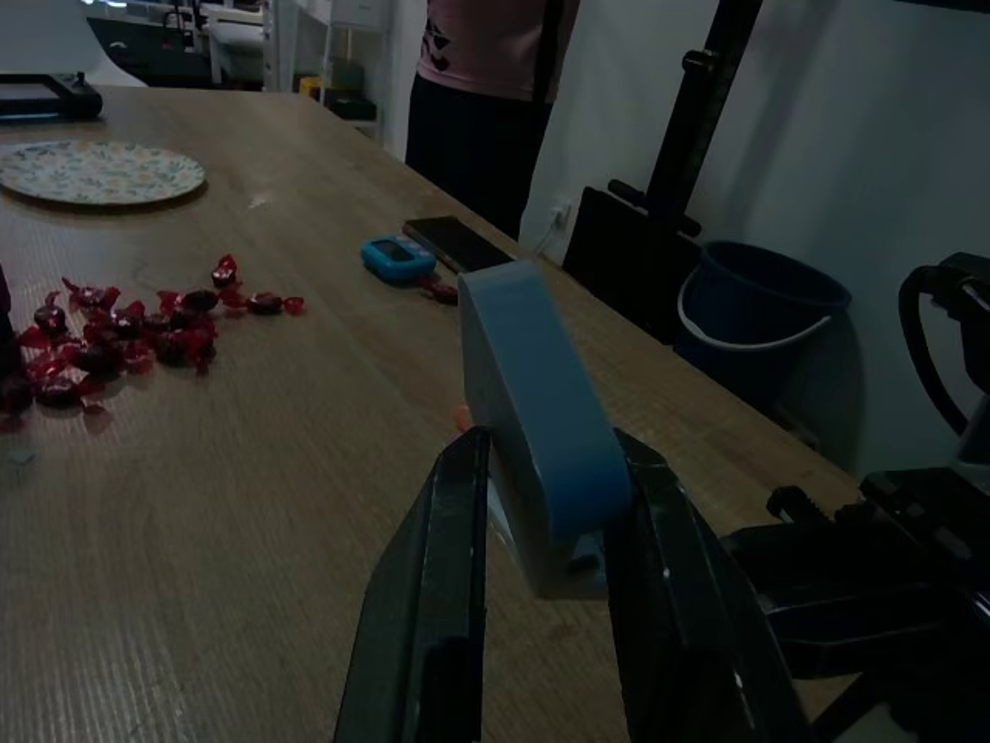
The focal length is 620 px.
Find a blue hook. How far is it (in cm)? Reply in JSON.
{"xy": [534, 420], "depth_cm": 8.2}
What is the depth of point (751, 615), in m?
0.068
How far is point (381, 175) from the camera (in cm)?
79.4
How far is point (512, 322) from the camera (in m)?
0.093
